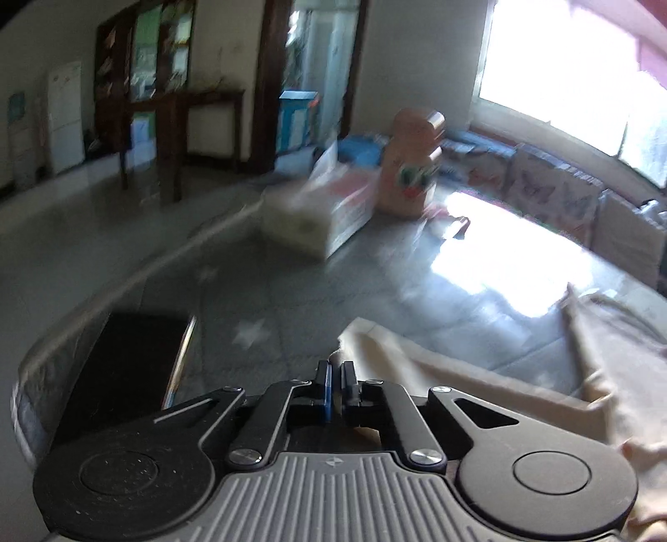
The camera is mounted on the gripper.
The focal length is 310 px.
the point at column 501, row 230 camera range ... 47 cm
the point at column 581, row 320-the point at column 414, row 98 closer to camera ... the point at column 581, row 320
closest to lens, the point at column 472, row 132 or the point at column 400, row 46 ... the point at column 400, row 46
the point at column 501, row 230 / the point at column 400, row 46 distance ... 177 cm
